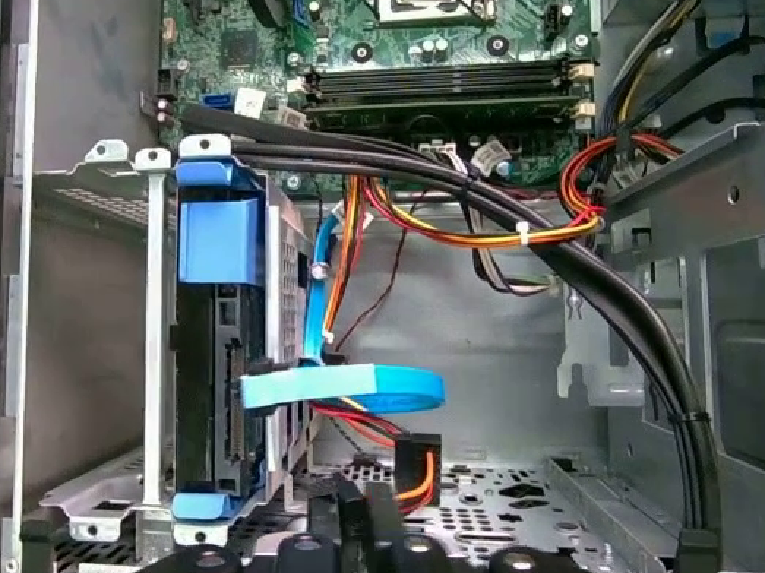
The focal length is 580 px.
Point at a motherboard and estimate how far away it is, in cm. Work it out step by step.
Position in the image: (419, 32)
Edge pixels: (163, 53), (593, 53)
Size in pixels = 593 - 163 = 430 px
Real size ≈ 24.3 cm
Distance from the camera = focal length × real size / size in pixels = 580 × 24.3 / 430 = 32.8 cm
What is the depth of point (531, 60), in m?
0.313
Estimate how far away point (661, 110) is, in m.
0.309
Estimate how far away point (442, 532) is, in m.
0.216
